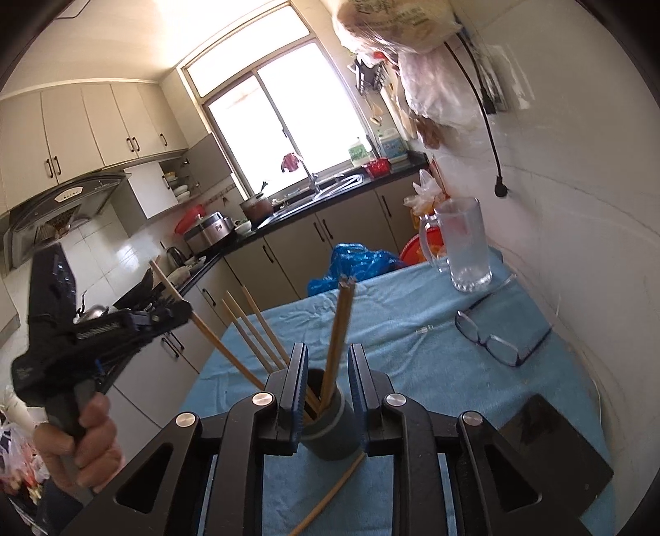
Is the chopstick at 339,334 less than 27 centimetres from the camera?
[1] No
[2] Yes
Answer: 2
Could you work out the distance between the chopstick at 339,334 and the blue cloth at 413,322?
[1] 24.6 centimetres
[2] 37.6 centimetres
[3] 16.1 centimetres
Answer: 1
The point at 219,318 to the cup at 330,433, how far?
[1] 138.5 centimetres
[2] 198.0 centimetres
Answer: 1
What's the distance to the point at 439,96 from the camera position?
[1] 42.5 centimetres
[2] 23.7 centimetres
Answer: 1
